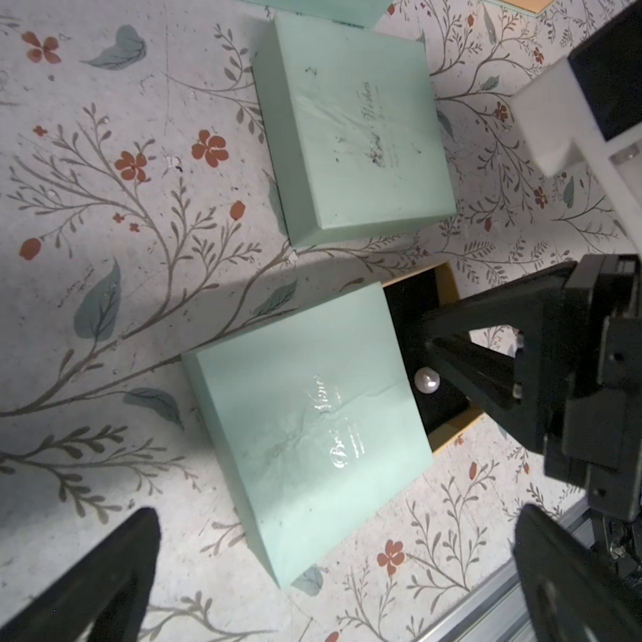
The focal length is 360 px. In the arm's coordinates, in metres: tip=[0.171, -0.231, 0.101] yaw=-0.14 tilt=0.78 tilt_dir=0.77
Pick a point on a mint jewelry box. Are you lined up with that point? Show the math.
Mint jewelry box: pixel (311, 422)
Spot straight below the gripper: (265, 475)
Error right in the image ≈ 0.019 m
Error up in the image ≈ 0.018 m
Image right, in the arm's axes = (cos(yaw), sin(yaw)) = (cos(-0.14), sin(-0.14)) = (0.990, -0.140)
Image up, in the arm's axes = (-sin(yaw), cos(yaw)) = (0.140, 0.990)
Move = error right * image right + error up * image up = 0.019 * (0.990, -0.140) + 0.018 * (0.140, 0.990) = (0.021, 0.015) m
Goal = tip + move = (0.171, -0.231) + (0.021, 0.015) = (0.192, -0.216) m
Length of the move = sqrt(0.021^2 + 0.015^2) = 0.026 m
Lined up (within 0.02 m)? 0.026 >= 0.02, so no
